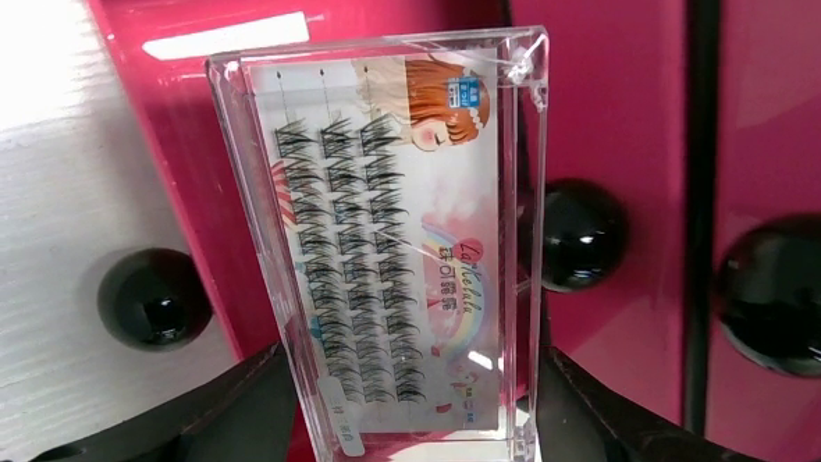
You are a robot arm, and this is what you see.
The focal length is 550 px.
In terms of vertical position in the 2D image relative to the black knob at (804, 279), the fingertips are further down.
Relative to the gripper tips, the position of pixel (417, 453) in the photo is lower.
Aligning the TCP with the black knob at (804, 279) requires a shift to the right.
